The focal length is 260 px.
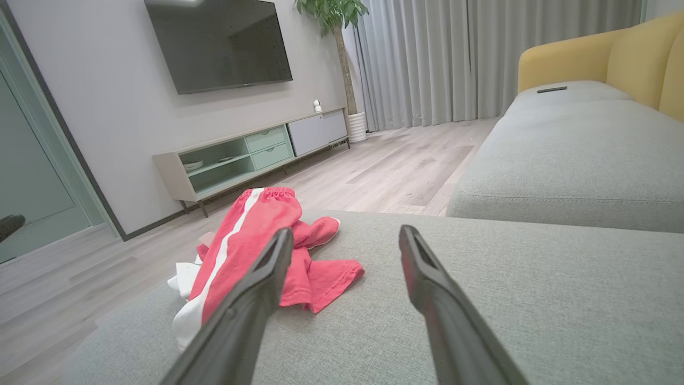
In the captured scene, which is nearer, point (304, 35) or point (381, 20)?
point (304, 35)

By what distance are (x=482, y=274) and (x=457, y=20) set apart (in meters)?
3.766

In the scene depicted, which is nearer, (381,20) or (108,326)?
(108,326)

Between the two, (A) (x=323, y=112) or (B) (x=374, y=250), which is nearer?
(B) (x=374, y=250)

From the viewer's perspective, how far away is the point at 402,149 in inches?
103.66

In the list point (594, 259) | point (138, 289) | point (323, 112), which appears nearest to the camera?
point (594, 259)

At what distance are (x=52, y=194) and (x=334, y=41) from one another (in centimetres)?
336.8

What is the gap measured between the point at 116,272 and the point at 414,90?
3701 mm

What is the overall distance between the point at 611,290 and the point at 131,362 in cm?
49.3

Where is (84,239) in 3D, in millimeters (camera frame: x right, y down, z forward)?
(-2158, 216, 2125)

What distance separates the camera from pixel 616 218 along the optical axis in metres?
0.444

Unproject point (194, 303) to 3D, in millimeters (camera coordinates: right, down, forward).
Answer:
(-157, 95, 277)

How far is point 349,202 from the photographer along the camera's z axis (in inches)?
63.87

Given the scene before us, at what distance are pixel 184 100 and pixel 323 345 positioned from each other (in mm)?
2402

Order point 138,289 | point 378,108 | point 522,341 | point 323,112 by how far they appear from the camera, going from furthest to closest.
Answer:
point 378,108 → point 323,112 → point 138,289 → point 522,341

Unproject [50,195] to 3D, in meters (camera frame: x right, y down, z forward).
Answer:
(-2.414, -0.153, 2.067)

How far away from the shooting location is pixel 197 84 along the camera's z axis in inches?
80.05

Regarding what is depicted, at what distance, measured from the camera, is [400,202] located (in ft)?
4.770

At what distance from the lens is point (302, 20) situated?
9.629 feet

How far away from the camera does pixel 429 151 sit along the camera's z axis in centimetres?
236.4

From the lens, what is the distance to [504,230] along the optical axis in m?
0.357

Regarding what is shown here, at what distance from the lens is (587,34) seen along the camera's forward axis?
2459 mm

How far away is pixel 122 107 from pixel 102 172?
0.463 m
